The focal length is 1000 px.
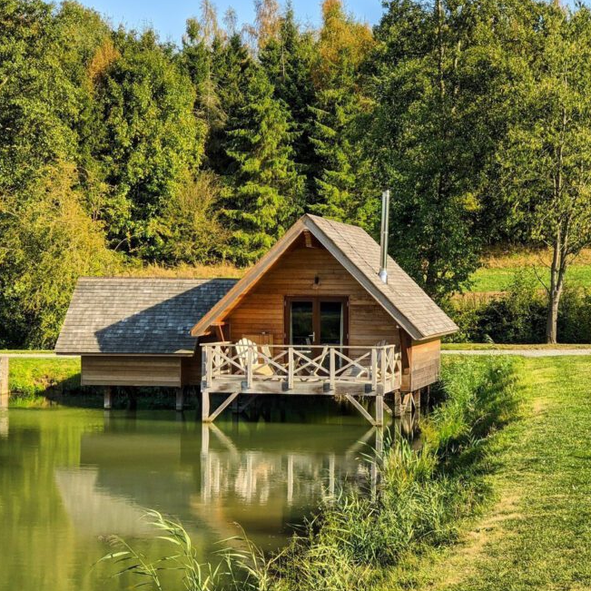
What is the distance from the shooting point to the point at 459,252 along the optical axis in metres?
34.2

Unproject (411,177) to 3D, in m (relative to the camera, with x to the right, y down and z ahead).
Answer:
(3.91, -3.97, 33.67)

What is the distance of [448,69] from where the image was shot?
112 ft

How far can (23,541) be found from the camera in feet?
40.7

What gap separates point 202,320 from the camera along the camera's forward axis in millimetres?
22931

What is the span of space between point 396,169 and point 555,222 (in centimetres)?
558

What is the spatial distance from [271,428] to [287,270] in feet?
13.1

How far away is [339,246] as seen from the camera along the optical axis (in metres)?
22.0

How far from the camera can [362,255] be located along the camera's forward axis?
23728 millimetres

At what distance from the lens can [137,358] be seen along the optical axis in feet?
81.6

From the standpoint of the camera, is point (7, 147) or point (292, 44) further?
point (292, 44)

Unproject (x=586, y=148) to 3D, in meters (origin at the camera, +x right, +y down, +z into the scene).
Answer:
(9.01, -4.55, 30.90)

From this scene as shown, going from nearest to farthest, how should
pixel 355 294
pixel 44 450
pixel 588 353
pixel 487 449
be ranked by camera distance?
1. pixel 487 449
2. pixel 44 450
3. pixel 355 294
4. pixel 588 353

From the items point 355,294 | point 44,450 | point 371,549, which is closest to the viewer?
point 371,549

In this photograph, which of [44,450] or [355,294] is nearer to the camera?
[44,450]

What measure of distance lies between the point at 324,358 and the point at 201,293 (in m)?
4.90

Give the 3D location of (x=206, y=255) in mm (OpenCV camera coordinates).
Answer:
(-4628, -2078, 52081)

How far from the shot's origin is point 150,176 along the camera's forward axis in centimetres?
5156

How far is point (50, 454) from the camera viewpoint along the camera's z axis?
1908cm

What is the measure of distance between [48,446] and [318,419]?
668 centimetres

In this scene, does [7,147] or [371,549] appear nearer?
[371,549]

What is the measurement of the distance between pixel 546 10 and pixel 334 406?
52.6 feet

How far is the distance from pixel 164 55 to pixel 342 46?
10732 mm
